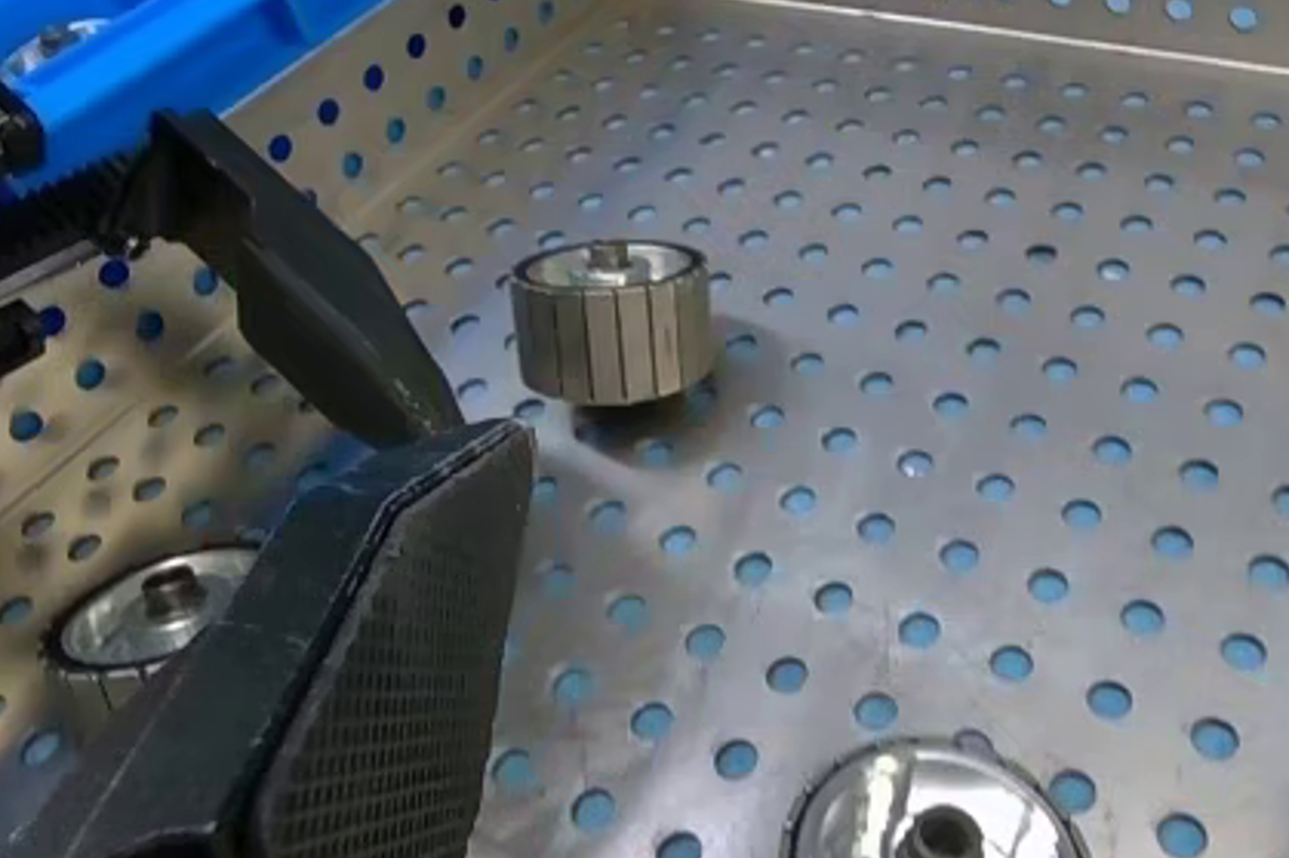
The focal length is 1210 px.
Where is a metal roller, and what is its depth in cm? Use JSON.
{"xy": [616, 330], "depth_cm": 20.5}
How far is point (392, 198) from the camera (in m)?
0.290
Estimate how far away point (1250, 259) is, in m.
0.227
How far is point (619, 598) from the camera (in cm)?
19.2
